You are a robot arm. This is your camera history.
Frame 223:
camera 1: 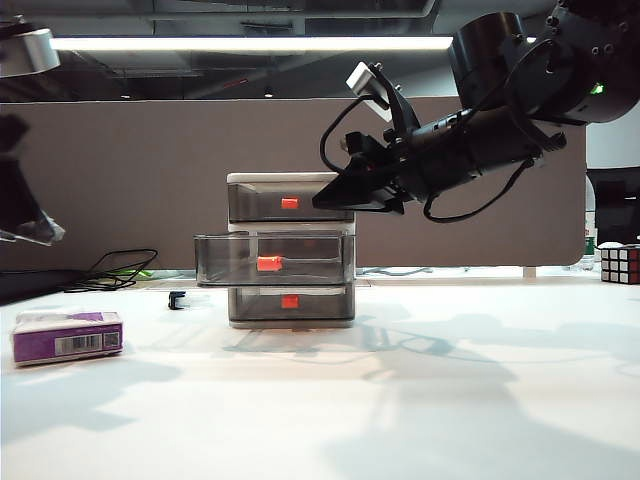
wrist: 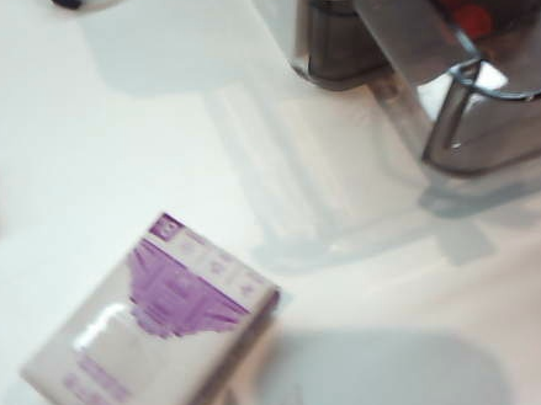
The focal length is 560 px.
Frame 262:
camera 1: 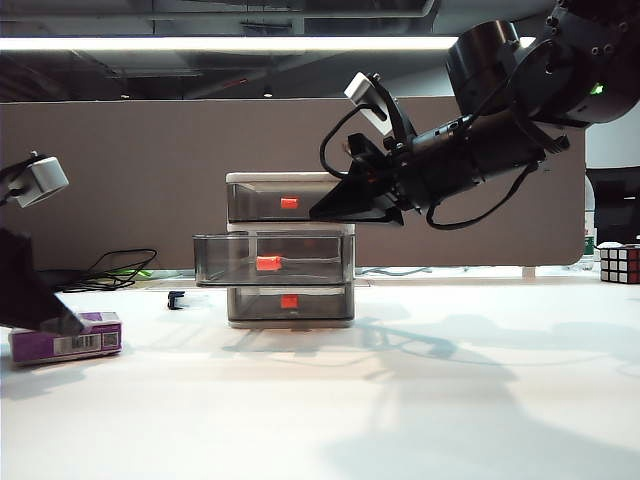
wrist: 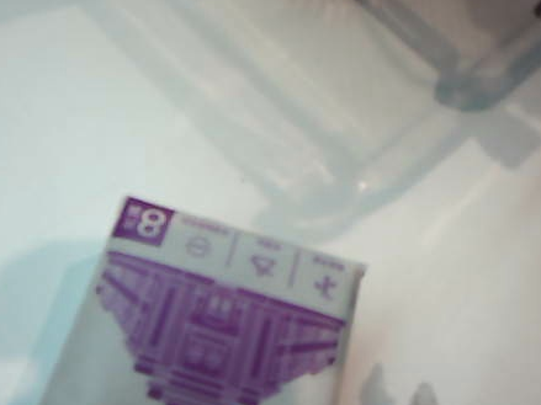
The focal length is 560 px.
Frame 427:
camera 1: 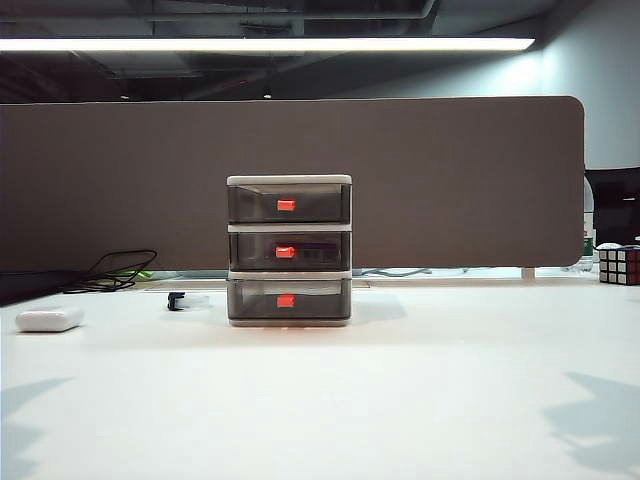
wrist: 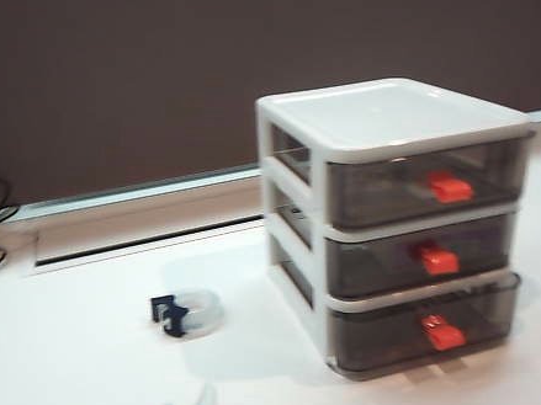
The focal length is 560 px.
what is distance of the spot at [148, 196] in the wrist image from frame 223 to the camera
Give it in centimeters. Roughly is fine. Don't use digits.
Twenty-four centimetres.
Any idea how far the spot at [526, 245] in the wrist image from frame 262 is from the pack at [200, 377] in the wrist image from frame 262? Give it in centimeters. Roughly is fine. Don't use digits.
Eleven centimetres.
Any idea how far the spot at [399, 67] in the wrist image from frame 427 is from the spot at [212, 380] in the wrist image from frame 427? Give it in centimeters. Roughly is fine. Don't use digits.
Fifty centimetres.
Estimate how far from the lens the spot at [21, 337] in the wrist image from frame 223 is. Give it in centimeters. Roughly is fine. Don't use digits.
Twenty-one centimetres.
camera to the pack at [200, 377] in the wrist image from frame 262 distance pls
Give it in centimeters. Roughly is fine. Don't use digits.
Ten centimetres.
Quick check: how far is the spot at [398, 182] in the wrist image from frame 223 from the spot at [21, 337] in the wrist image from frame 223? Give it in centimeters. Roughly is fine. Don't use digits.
Seventeen centimetres.
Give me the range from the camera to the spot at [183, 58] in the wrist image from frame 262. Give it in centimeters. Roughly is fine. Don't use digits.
Seventeen centimetres.
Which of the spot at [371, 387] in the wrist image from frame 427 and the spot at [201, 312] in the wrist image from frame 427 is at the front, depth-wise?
The spot at [371, 387] in the wrist image from frame 427.
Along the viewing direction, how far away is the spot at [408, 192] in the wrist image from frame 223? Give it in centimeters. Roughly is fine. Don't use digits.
Twenty-four centimetres.
